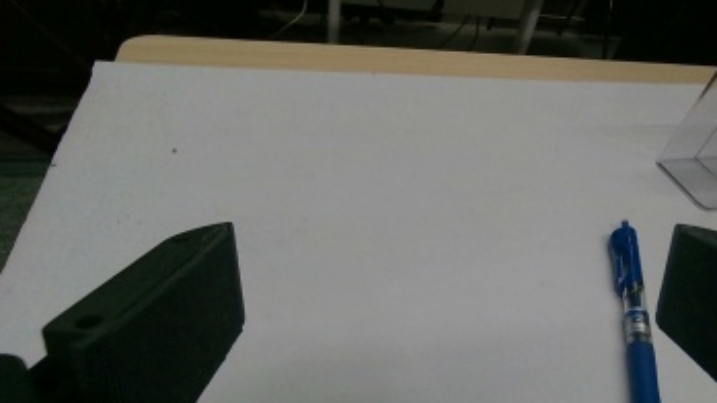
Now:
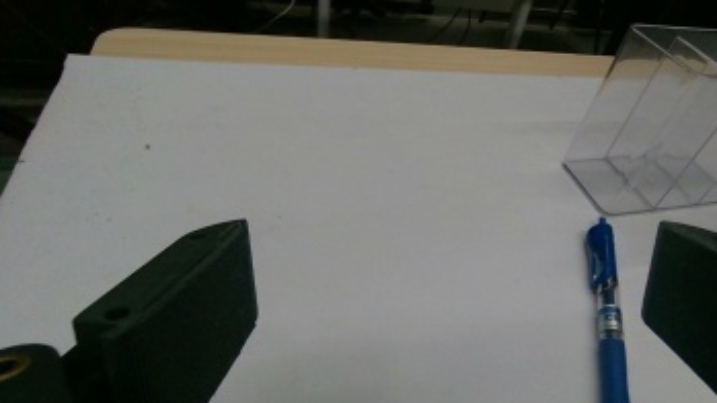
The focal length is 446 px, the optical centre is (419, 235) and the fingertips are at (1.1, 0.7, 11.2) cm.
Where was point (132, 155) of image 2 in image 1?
[160, 159]
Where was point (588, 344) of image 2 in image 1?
[616, 347]
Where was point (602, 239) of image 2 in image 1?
[626, 242]
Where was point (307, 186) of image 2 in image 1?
[330, 189]
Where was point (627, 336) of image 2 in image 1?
[656, 339]
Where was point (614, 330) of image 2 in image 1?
[643, 333]
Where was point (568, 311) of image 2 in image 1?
[596, 314]
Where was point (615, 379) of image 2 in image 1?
[645, 382]
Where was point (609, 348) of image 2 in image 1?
[637, 351]
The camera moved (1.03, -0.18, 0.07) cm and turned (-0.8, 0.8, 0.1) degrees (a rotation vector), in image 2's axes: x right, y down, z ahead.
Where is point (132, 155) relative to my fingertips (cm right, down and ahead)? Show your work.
Match in image 1: (160, 159)
Lens distortion: small
Corrected for the turn = (160, 159) rotated by (0.8, -0.8, -0.1) degrees = (151, 152)
Disparity in x = 151 − 132 = 19 px
Pixels from centre = 151 − 419 = -268 px
Depth = (focal length × move right − pixels from centre × move ahead) / disparity = (446 × 1.03 − (-268) × 0.07) / 19 = (459.38 − (-18.76)) / 19 = 478.14 / 19 = 25.2 cm
Right of the camera ≈ -16.4 cm
Down from the camera ≈ -4.6 cm
Offset = (right, down, depth) − fingertips = (-16.4, -4.6, 25.2) − (1.1, 0.7, 11.2) = (-17.5, -5.3, 14.0) cm
If I closed now, would that point be between the fingertips? no
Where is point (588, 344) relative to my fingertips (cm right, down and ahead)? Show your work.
Match in image 1: (616, 347)
Lens distortion: small
Corrected for the turn = (616, 347) rotated by (0.8, -0.8, -0.1) degrees = (608, 339)
Disparity in x = 608 − 588 = 20 px
Pixels from centre = 608 − 419 = 189 px
Depth = (focal length × move right − pixels from centre × move ahead) / disparity = (446 × 1.03 − 189 × 0.07) / 20 = (459.38 − 13.23) / 20 = 446.15 / 20 = 22.3 cm
Right of the camera = (x − centre x) × depth / focal length = (588 − 419) × 22.3 / 446 = 8.5 cm
Down from the camera = (y − centre y) × depth / focal length = (344 − 235) × 22.3 / 446 = 5.5 cm
Offset = (right, down, depth) − fingertips = (8.5, 5.5, 22.3) − (1.1, 0.7, 11.2) = (7.4, 4.8, 11.1) cm
If I closed now, would that point be between the fingertips? no
